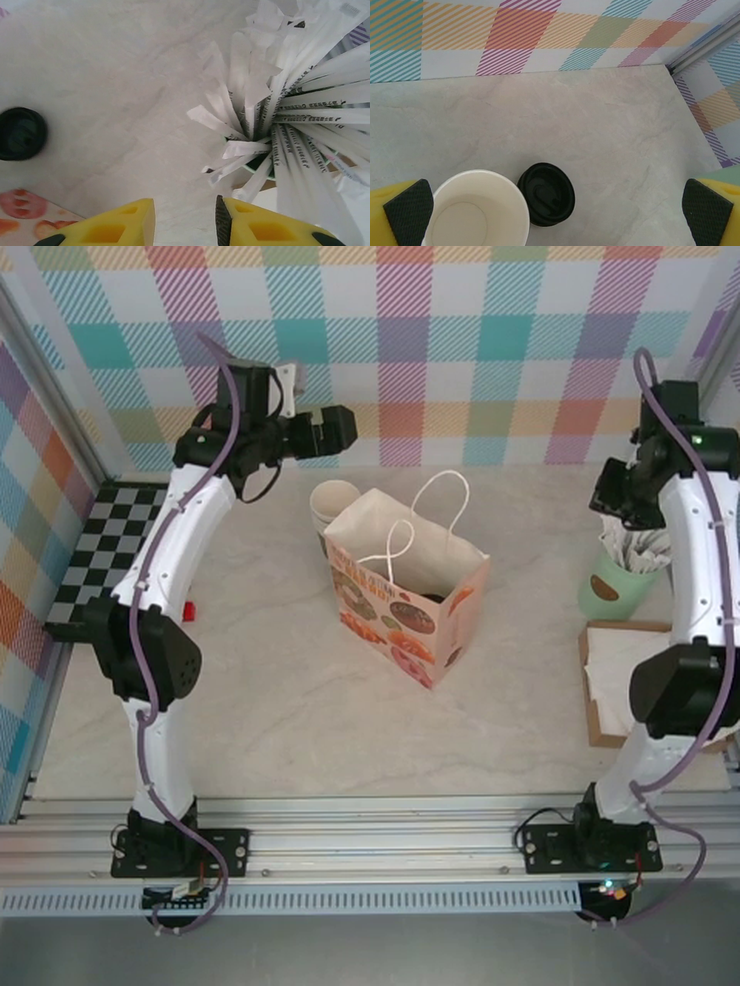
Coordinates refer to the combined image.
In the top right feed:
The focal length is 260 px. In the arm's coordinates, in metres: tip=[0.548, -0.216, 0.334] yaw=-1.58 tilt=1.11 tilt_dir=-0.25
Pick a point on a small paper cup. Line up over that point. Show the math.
Small paper cup: pixel (476, 216)
Going straight down, the gripper lands at: (454, 244)
Gap right in the picture ≈ 0.020 m
Gap up in the picture ≈ 0.030 m
Picture right, in the arm's axes = (cos(yaw), sin(yaw)) = (cos(-1.58), sin(-1.58)) = (-0.009, -1.000)
Picture up, in the arm's axes = (-sin(yaw), cos(yaw)) = (1.000, -0.009)
Move = gap right * picture right + gap up * picture up = 0.020 * (-0.009, -1.000) + 0.030 * (1.000, -0.009) = (0.030, -0.020) m
Goal = tip + move = (0.548, -0.216) + (0.030, -0.020) = (0.578, -0.236) m
Distance to move = sqrt(0.030^2 + (-0.020)^2) = 0.036 m
Lined up before moving (within 0.02 m)? 0.036 >= 0.02, so no
